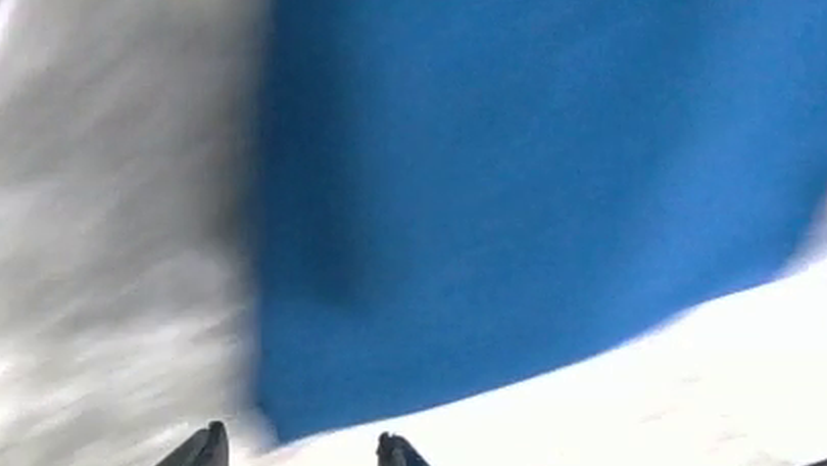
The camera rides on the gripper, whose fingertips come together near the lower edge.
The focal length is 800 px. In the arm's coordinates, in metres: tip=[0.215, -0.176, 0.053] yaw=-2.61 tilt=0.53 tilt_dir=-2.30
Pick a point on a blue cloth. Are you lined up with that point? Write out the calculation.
Blue cloth: pixel (572, 88)
Going straight down, the gripper lands at: (206, 313)
Gap right in the picture ≈ 0.088 m
Gap up in the picture ≈ 0.039 m
Picture right, in the arm's axes = (cos(yaw), sin(yaw)) = (cos(-2.61), sin(-2.61)) = (-0.862, -0.507)
Picture up, in the arm's axes = (-sin(yaw), cos(yaw)) = (0.507, -0.862)
Move = gap right · picture right + gap up · picture up = 0.088 · (-0.862, -0.507) + 0.039 · (0.507, -0.862) = (-0.056, -0.078) m
Goal = tip + move = (0.215, -0.176) + (-0.056, -0.078) = (0.159, -0.254) m
Distance to move = √((-0.056)² + (-0.078)²) = 0.096 m
Lined up (within 0.02 m)? 0.096 ≥ 0.02, so no
